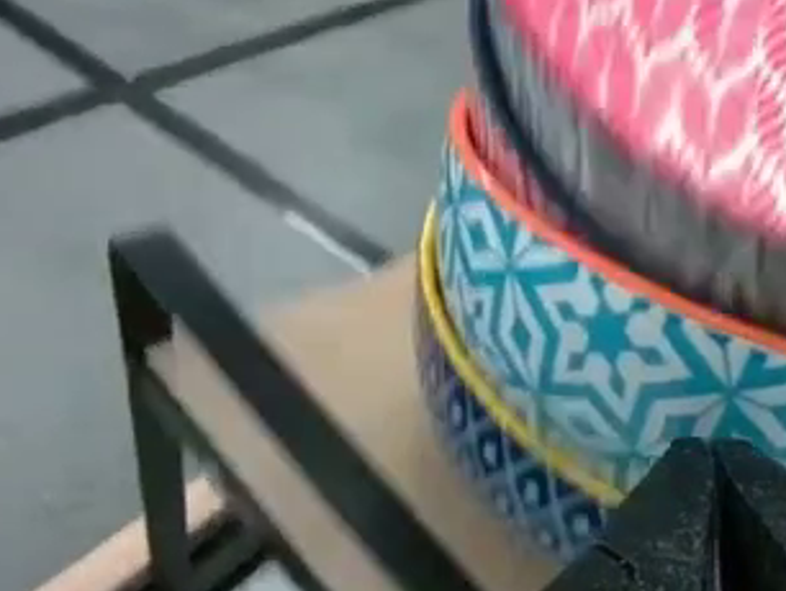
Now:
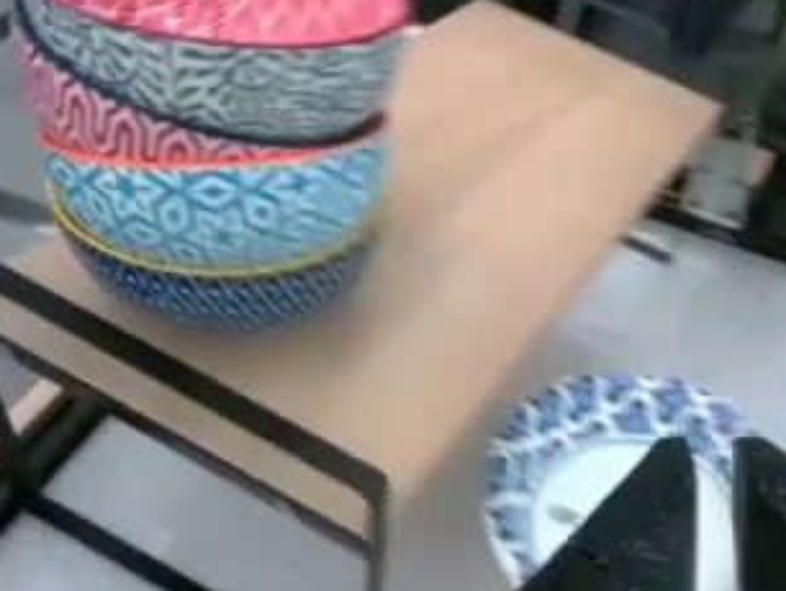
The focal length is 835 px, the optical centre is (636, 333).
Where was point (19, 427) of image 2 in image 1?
[191, 524]
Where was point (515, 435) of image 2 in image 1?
out of view
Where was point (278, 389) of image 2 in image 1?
out of view
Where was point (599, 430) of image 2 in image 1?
out of view
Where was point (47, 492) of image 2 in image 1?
out of view
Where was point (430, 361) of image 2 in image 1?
out of view
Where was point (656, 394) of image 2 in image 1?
out of view
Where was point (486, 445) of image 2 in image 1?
out of view
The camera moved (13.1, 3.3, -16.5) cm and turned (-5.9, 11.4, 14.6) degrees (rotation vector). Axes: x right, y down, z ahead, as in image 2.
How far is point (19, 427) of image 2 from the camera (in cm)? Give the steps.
In image 1: (191, 524)
Lens distortion: too large to triangulate
Depth by eye ≈ 43.8 cm
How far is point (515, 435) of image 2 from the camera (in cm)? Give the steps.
In image 1: out of view, so can't triangulate
Depth by eye ≈ 48.6 cm
